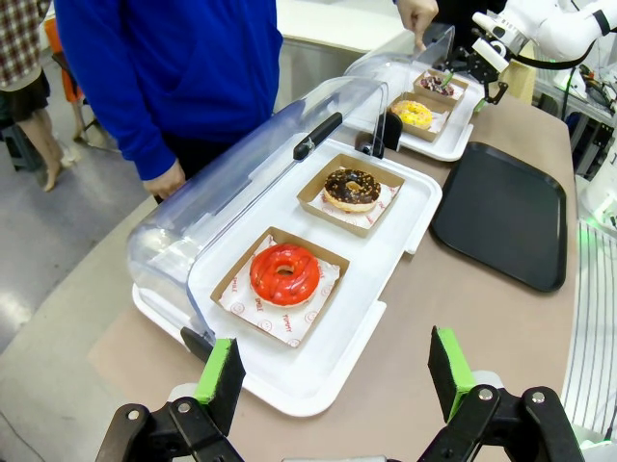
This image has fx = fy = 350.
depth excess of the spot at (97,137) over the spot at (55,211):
0.49 m
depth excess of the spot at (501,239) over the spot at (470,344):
0.12 m
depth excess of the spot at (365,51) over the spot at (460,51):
0.45 m
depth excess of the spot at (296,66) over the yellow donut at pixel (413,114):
0.69 m
